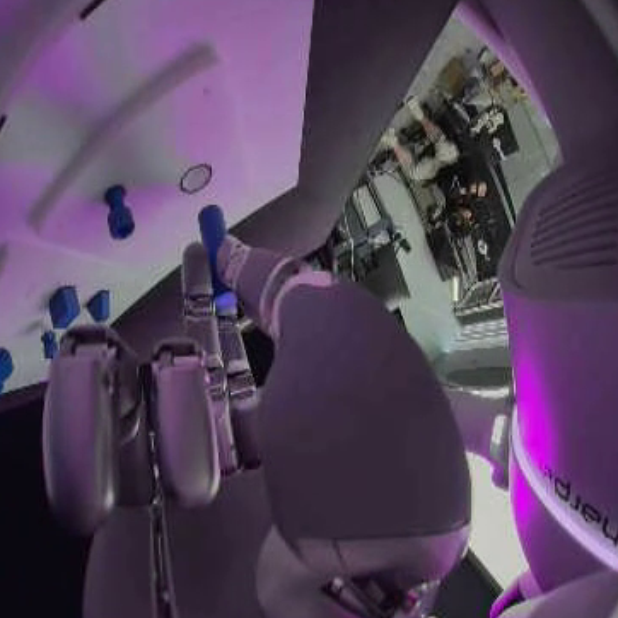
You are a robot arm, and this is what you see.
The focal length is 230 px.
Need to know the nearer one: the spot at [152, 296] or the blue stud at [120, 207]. The blue stud at [120, 207] sits closer.
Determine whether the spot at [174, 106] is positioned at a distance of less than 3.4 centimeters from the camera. nope
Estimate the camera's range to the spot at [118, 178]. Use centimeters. The camera is 8.2 centimeters from the spot at [118, 178].
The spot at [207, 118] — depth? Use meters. It's 0.098 meters away.
